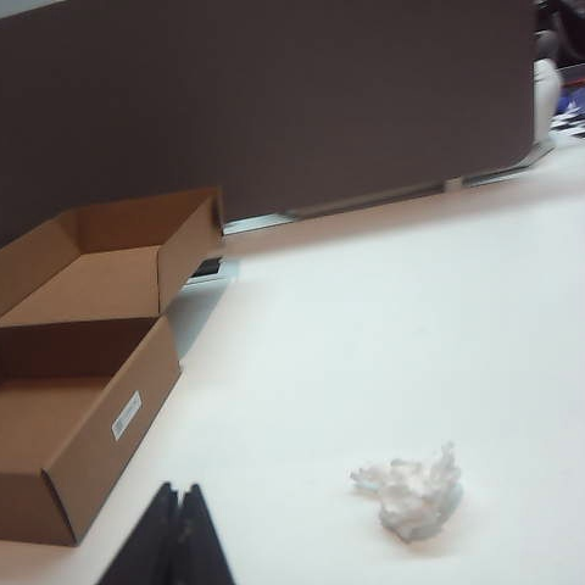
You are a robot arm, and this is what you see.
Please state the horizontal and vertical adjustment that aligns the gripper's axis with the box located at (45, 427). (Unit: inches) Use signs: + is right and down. (-6.2, 10.4)
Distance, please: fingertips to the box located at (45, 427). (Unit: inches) 16.4
